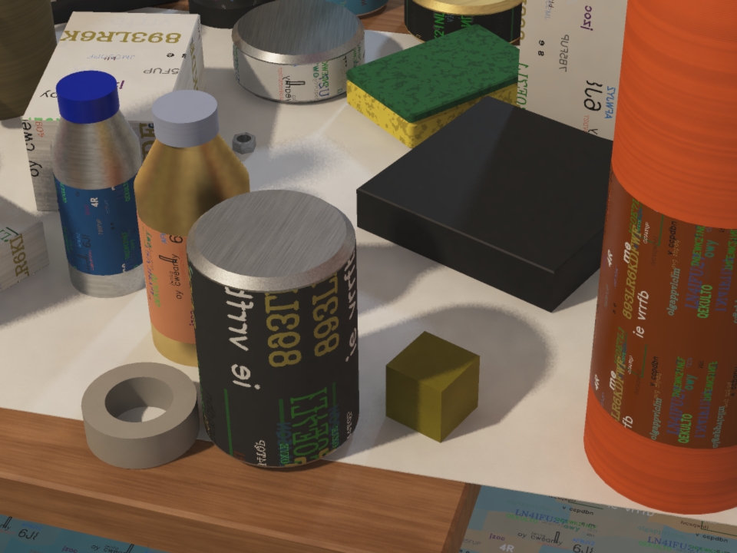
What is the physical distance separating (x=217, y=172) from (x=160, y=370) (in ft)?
0.329

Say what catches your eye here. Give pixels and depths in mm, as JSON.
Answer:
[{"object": "can", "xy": [297, 50], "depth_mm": 951}, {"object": "box", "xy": [499, 201], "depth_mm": 830}]

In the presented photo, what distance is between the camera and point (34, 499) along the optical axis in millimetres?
709

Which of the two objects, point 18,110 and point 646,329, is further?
point 18,110

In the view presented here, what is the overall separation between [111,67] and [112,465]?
27.2 centimetres

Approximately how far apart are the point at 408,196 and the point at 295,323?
0.201 meters

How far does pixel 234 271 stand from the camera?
2.110ft

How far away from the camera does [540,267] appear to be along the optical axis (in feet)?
2.570

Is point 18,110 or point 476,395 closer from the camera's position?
point 476,395

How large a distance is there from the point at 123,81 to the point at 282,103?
13.0 centimetres

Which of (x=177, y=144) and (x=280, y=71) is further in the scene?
(x=280, y=71)

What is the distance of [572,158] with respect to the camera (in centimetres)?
86.4

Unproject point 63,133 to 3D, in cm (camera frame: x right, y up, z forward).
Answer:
(-15.2, 7.1, 76.2)

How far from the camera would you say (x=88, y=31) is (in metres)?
0.916

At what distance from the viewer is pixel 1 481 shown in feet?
2.324

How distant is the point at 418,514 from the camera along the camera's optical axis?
68.2 cm

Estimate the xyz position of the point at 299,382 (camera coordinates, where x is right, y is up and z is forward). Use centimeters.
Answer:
(-3.0, -4.7, 67.2)

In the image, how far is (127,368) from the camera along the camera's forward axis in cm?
73.4
